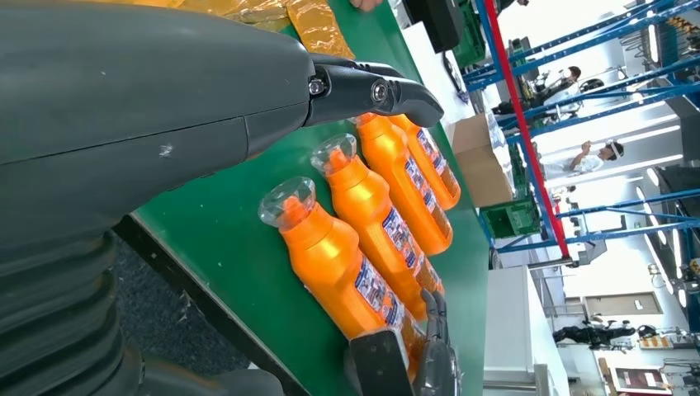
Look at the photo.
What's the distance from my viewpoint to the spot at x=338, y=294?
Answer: roughly 0.374 meters
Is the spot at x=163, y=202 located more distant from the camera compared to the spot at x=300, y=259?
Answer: no
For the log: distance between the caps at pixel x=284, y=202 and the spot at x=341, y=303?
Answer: roughly 0.125 meters
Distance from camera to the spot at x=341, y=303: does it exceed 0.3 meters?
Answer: yes
